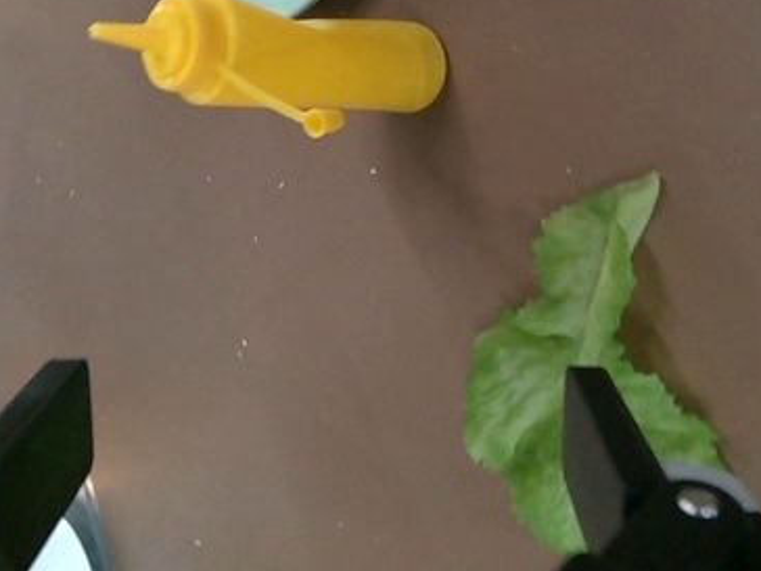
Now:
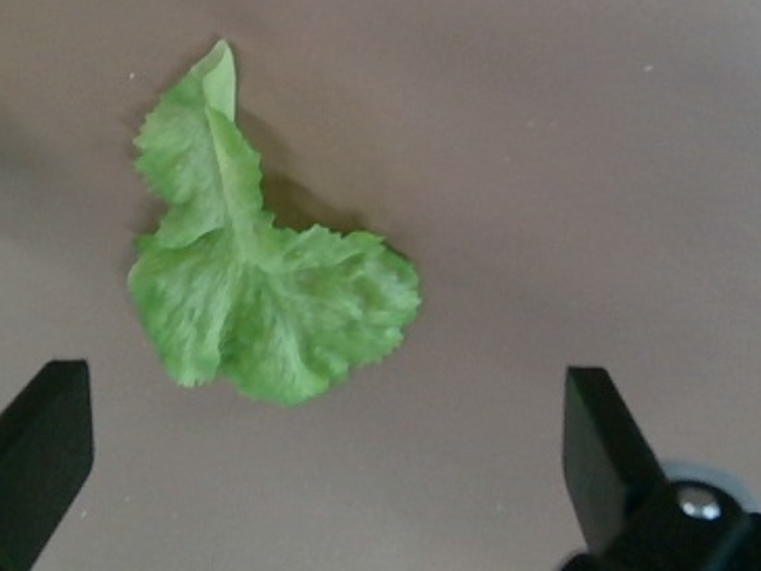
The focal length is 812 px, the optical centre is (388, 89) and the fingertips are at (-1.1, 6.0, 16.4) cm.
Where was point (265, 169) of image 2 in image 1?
[635, 300]
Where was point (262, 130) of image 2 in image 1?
[651, 268]
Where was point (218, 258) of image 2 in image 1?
[557, 364]
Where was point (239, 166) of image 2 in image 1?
[615, 285]
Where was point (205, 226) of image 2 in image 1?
[561, 328]
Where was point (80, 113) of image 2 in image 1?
[514, 181]
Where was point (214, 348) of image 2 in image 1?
[511, 441]
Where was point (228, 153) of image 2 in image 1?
[612, 270]
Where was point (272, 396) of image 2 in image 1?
[537, 525]
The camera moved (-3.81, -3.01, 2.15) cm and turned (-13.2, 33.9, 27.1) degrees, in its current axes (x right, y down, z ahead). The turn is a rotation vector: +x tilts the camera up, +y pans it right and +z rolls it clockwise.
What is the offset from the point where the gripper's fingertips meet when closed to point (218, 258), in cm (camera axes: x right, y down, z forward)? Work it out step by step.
Match in image 1: (557, 364)
Lens distortion: small
With the camera's turn undone = (557, 364) rotated by (13.2, -33.9, -27.1) degrees = (142, 183)
Parallax in x = 142 − 218 = -76 px
Pixels from centre = 142 − 388 = -246 px
Depth = (focal length × move right − pixels from centre × move ahead) / parallax = (812 × (-3.81) − (-246) × 2.15) / (-76) = (-3093.72 − (-528.9)) / (-76) = -2564.82 / (-76) = 33.7 cm
Right of the camera = (x − centre x) × depth / focal length = (218 − 388) × 33.7 / 812 = -7.1 cm
Down from the camera = (y − centre y) × depth / focal length = (258 − 89) × 33.7 / 812 = 7.0 cm
Offset = (right, down, depth) − fingertips = (-7.1, 7.0, 33.7) − (-1.1, 6.0, 16.4) = (-6.0, 1.0, 17.3) cm
Between the fingers? no
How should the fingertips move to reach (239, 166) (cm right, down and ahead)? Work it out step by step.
Match in image 1: (615, 285)
Lens distortion: small
With the camera's turn undone = (615, 285) rotated by (13.2, -33.9, -27.1) degrees = (156, 88)
Parallax in x = 156 − 239 = -83 px
Pixels from centre = 156 − 388 = -232 px
Depth = (focal length × move right − pixels from centre × move ahead) / parallax = (812 × (-3.81) − (-232) × 2.15) / (-83) = (-3093.72 − (-498.8)) / (-83) = -2594.92 / (-83) = 31.3 cm
Right of the camera = (x − centre x) × depth / focal length = (239 − 388) × 31.3 / 812 = -5.7 cm
Down from the camera = (y − centre y) × depth / focal length = (166 − 89) × 31.3 / 812 = 3.0 cm
Offset = (right, down, depth) − fingertips = (-5.7, 3.0, 31.3) − (-1.1, 6.0, 16.4) = (-4.6, -3.0, 14.9) cm
Between the fingers? no
